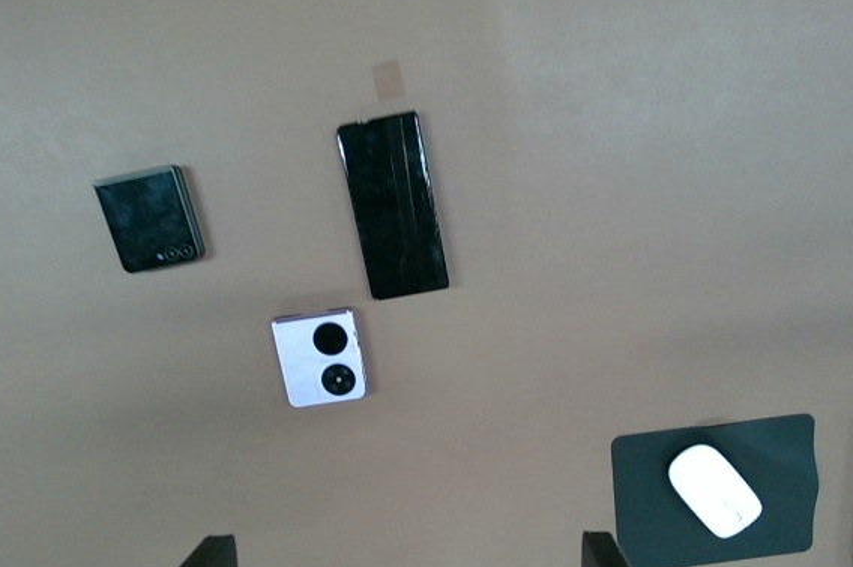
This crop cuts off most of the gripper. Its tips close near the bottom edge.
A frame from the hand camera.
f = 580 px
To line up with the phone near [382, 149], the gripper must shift left.
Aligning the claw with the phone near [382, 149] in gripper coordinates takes 0.05m left and 0.18m up.
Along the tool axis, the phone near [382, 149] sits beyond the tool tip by 0.35m.
